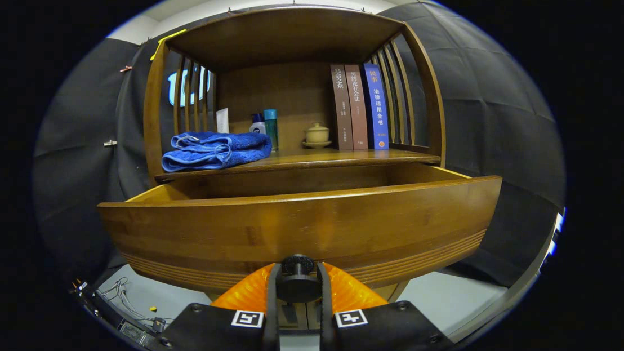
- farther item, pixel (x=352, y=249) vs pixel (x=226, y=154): pixel (x=226, y=154)
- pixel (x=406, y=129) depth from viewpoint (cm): 42.2
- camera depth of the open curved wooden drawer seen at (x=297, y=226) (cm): 13.8
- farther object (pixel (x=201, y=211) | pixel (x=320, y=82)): pixel (x=320, y=82)
